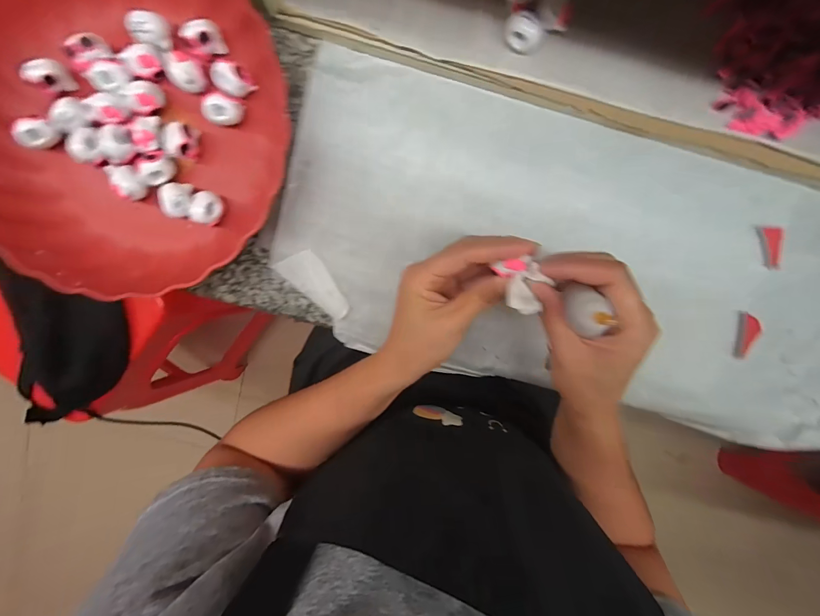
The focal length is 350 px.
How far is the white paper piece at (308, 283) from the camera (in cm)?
29.1
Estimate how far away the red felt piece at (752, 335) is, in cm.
29.5
